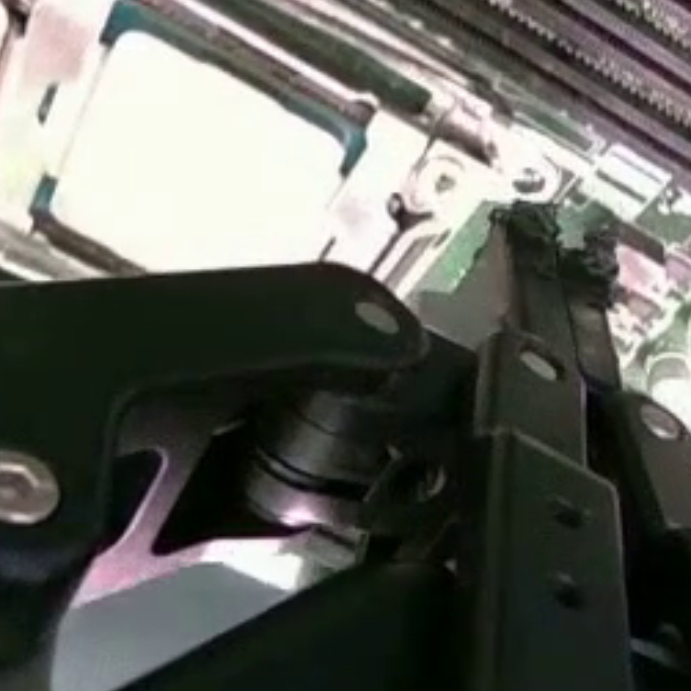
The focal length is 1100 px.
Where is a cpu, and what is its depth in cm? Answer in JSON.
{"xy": [199, 147], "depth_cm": 17.2}
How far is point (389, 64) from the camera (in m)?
0.165
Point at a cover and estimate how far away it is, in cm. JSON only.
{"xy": [17, 53], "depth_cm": 16.7}
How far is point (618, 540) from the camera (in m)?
0.092
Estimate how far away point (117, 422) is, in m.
0.083
